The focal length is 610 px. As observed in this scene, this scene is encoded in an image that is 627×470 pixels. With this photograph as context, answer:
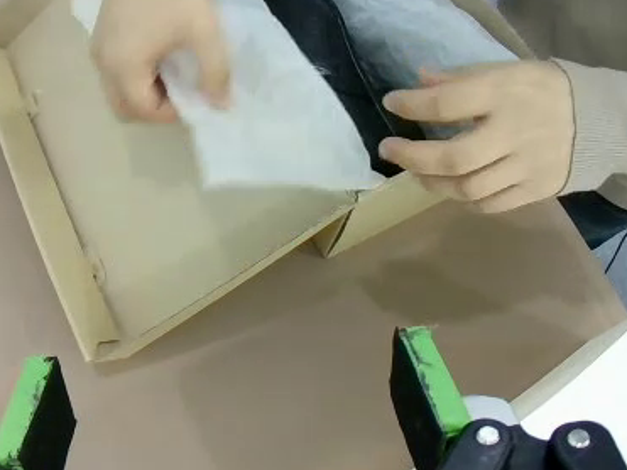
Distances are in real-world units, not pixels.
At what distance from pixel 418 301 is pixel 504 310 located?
0.079 meters

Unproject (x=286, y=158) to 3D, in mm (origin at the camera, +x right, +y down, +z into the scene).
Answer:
(-17, -49, 391)

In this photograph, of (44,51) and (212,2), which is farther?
(44,51)

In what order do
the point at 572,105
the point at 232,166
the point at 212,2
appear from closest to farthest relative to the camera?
the point at 572,105 → the point at 212,2 → the point at 232,166

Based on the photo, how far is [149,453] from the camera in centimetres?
42.6

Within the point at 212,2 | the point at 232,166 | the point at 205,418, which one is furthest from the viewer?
the point at 205,418

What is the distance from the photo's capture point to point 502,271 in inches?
20.64

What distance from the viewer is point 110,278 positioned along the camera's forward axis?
46.9 centimetres

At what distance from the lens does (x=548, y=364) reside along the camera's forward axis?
0.498 m

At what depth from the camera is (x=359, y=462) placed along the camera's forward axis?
0.447 metres

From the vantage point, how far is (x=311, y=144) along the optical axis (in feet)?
1.276

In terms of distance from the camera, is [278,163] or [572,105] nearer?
[572,105]

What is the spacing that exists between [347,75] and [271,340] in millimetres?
223

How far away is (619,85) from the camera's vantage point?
1.119 feet

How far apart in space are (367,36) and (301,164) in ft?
0.585

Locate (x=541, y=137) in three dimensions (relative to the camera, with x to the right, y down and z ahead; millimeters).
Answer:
(132, -53, 333)

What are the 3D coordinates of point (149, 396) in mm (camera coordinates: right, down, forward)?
(-121, 124, 442)

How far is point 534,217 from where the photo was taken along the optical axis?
550 mm

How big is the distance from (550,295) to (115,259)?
37.5 cm

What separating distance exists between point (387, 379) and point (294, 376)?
7.4 cm

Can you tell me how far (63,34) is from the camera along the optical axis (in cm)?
49.6

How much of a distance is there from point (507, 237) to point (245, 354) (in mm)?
254

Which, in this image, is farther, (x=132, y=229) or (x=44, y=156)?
(x=44, y=156)
